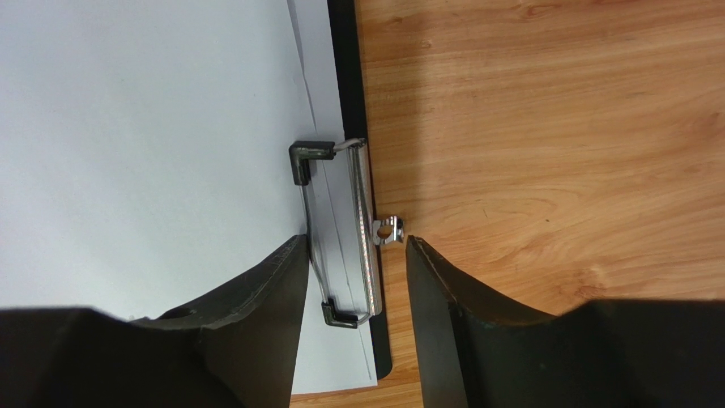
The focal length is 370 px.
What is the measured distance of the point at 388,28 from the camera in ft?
0.378

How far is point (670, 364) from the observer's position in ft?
0.100

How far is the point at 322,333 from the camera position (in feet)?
0.623

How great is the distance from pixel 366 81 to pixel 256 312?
0.083 m

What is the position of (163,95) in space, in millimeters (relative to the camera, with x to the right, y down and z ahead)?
(-64, -36, 120)

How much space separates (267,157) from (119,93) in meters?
0.051

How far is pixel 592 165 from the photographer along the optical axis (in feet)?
0.490

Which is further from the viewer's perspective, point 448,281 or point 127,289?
point 127,289

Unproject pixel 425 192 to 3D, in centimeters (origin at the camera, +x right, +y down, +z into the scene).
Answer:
(2.8, -0.4, 15.0)

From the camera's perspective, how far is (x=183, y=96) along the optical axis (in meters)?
0.121

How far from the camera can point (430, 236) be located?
16.3 centimetres

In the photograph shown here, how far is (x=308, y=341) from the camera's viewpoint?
0.635ft

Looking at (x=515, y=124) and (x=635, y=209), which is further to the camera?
(x=635, y=209)

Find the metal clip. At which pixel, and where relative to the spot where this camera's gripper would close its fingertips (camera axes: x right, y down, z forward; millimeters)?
[367,212], offset (5, -13, -4)

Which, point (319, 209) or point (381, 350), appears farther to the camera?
point (381, 350)

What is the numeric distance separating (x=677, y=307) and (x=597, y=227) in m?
0.157

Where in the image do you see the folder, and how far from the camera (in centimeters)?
(342,85), 12.3 centimeters

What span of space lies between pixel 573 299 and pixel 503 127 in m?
0.116

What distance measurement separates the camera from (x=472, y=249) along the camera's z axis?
169 millimetres
